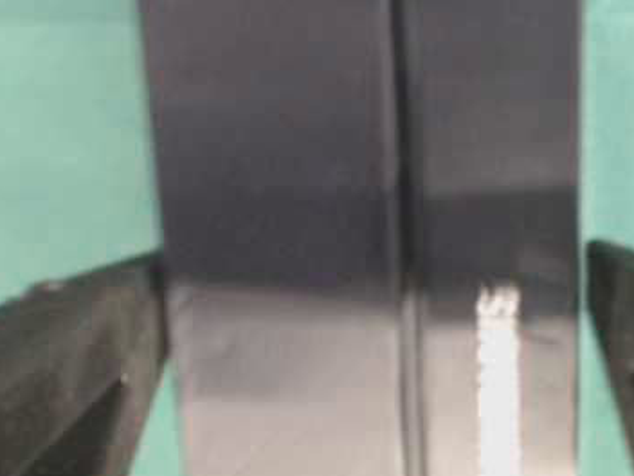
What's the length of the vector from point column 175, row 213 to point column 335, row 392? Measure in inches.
1.2

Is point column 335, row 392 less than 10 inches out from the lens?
Yep

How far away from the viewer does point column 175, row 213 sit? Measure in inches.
5.7

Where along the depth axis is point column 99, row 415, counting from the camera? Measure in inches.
5.4

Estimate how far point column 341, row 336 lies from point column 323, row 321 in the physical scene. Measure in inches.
0.1

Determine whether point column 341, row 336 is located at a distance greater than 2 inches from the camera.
Yep

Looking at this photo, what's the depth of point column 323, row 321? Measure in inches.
5.8

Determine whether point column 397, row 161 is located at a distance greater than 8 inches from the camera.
Nope

